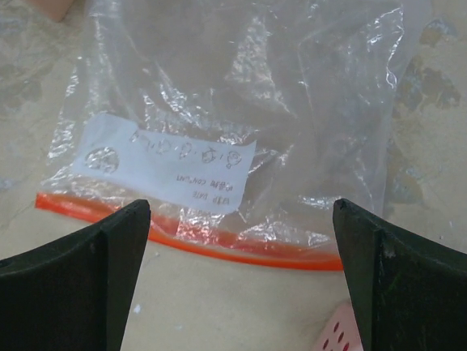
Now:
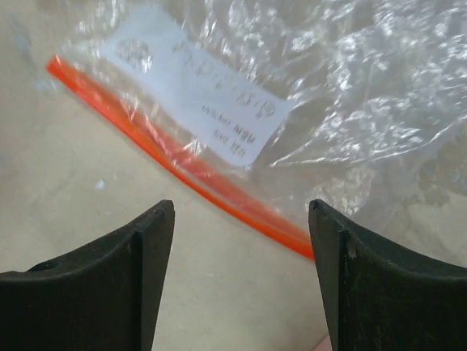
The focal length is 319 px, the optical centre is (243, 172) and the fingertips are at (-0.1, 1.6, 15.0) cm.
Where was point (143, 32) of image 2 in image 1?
[100, 138]
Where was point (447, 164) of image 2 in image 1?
[384, 177]
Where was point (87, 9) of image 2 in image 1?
[48, 144]
